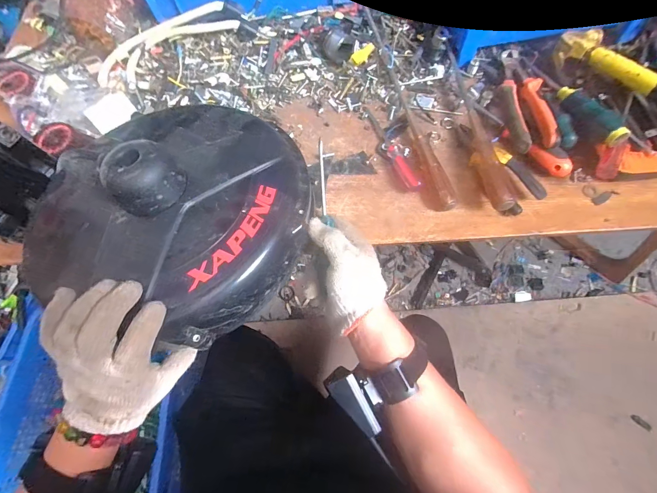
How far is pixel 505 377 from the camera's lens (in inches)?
39.41

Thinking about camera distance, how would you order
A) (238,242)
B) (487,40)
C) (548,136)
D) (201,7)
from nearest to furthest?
(238,242) < (548,136) < (487,40) < (201,7)

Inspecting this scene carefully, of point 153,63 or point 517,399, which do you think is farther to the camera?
point 517,399

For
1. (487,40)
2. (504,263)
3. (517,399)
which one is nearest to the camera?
(487,40)

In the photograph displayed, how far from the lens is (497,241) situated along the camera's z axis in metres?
1.184

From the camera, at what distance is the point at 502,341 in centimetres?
104.5

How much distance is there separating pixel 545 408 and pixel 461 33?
103.1 centimetres

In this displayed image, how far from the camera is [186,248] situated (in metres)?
0.309

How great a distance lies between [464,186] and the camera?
454mm

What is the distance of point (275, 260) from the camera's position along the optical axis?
0.315 metres

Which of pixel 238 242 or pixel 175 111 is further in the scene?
pixel 175 111

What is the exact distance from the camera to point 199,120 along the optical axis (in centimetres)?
40.2

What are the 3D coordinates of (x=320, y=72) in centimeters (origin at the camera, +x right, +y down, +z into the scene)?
(-1.3, -29.6, 53.8)

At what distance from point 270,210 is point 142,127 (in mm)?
225

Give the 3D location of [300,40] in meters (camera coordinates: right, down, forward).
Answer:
(-0.048, -0.354, 0.546)

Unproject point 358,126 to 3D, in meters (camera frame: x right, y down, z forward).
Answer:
(0.048, -0.188, 0.499)

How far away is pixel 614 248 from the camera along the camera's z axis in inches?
42.91

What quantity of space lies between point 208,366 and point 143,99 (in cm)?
50.4

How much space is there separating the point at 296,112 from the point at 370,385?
0.423m

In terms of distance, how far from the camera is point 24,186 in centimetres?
43.7

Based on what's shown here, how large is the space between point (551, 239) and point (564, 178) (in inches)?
35.41

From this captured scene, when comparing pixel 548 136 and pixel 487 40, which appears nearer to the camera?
pixel 548 136

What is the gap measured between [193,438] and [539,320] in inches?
41.85
